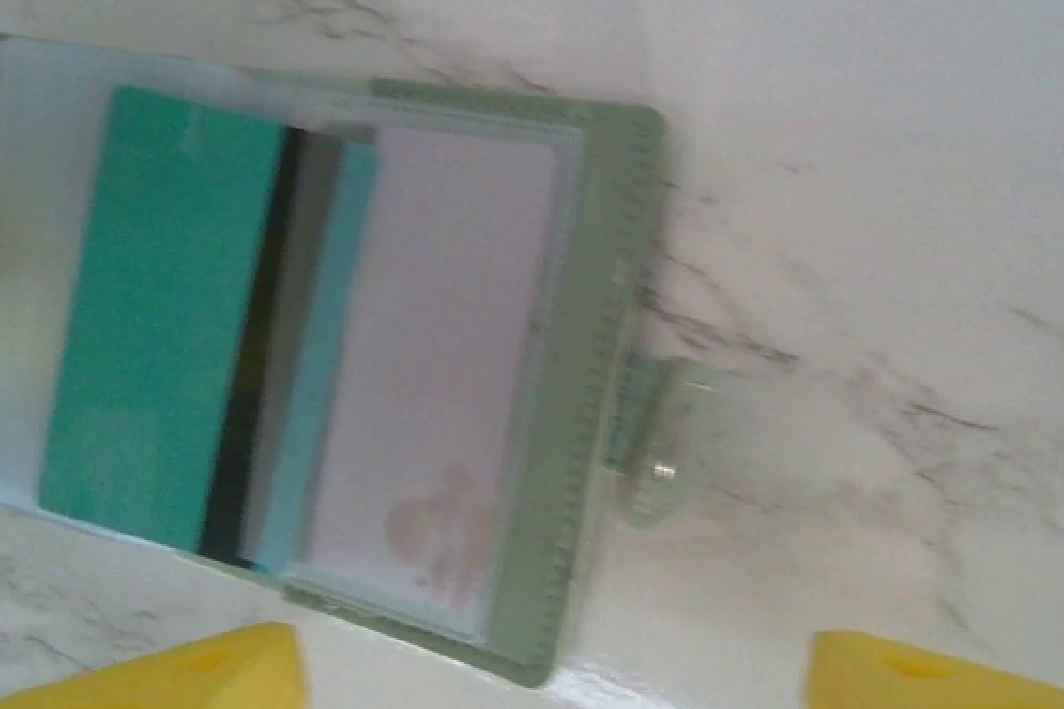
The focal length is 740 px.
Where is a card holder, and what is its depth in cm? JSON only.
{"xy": [599, 396], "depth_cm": 12.6}
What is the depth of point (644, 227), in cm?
12.8
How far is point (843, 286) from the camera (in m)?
0.121
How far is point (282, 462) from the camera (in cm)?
14.1
